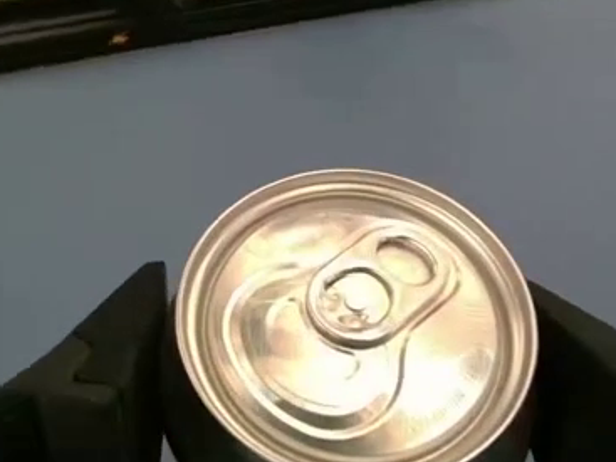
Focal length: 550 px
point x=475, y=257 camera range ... 3 in
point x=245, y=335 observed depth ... 3 in
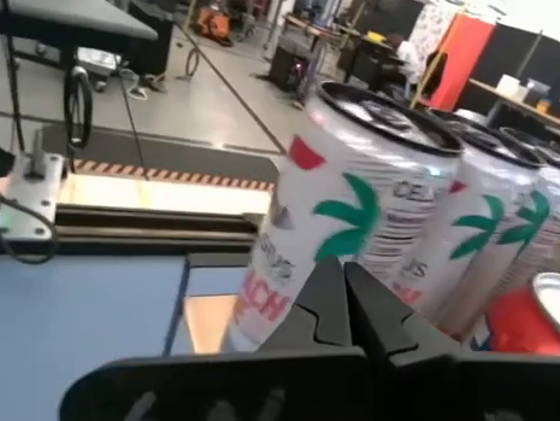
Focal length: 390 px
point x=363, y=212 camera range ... 5 in
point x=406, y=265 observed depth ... 6 in
